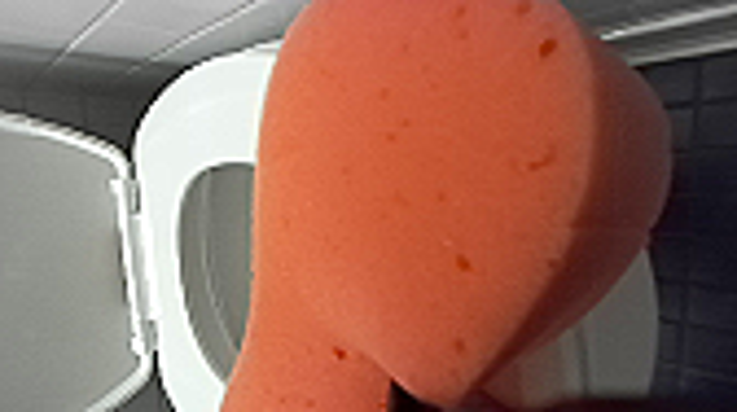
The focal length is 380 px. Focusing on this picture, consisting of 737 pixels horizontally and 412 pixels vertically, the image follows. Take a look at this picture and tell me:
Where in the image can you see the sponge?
(440, 186)

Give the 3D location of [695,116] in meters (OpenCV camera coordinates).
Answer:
(0.373, -0.103, 0.420)

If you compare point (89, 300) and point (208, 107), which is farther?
point (89, 300)

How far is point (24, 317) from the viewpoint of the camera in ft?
1.308

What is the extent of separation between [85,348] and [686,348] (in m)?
0.690

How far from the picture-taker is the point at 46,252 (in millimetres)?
410

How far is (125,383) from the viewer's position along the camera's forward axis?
44.3cm

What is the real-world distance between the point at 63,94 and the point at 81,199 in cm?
30.2

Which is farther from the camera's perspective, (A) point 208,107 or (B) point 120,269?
(B) point 120,269

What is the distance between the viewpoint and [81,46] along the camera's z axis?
414 millimetres

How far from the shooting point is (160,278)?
421 millimetres

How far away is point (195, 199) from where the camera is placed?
0.401m

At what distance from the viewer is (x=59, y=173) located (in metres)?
0.414

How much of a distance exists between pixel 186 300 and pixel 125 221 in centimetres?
11.6

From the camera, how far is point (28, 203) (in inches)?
15.83

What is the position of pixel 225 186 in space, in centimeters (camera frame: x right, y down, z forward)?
(-15.0, -2.6, 43.4)

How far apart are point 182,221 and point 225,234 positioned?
0.213ft
